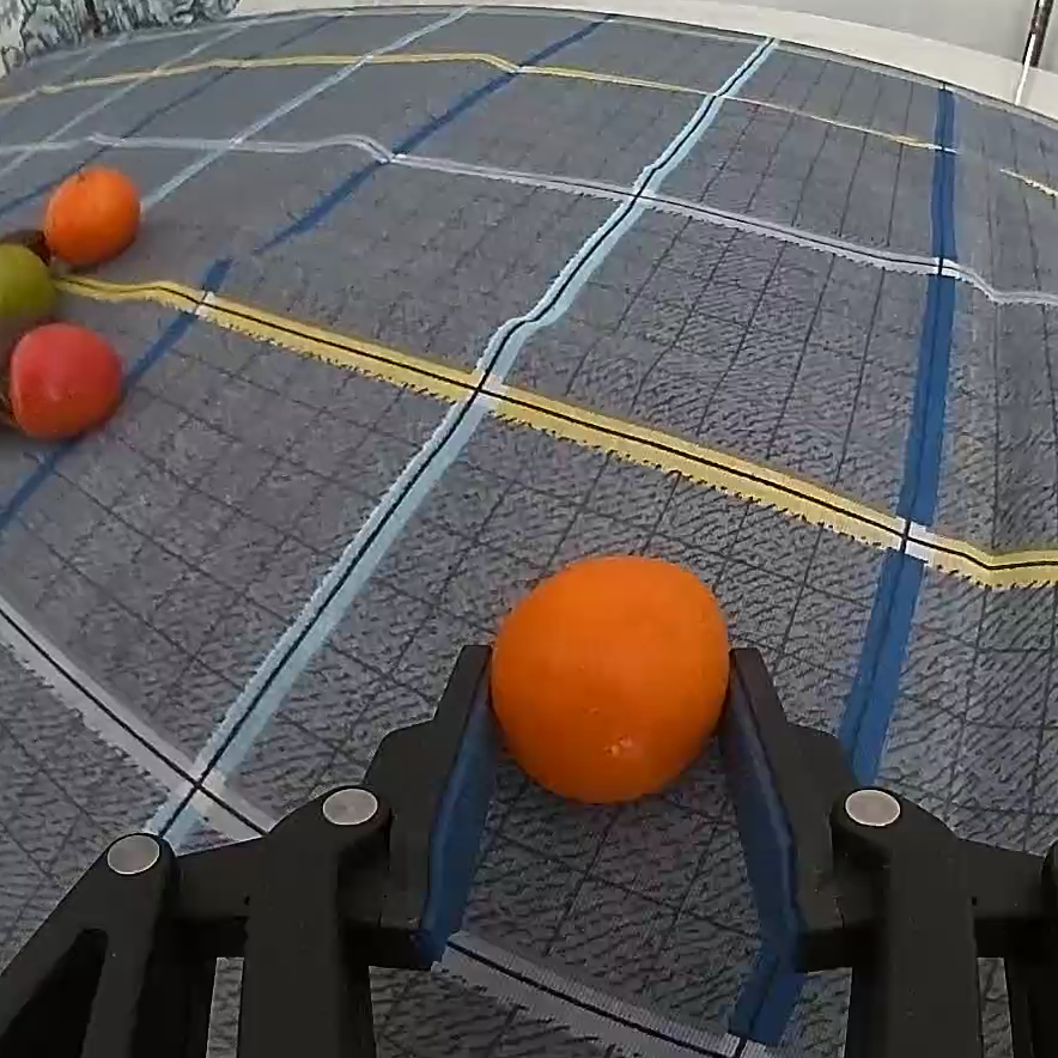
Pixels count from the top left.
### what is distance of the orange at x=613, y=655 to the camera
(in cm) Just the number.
10.3

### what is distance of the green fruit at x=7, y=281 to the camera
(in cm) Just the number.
18.0

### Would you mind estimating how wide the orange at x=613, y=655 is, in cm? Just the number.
3.6

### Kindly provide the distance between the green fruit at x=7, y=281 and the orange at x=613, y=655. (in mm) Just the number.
232

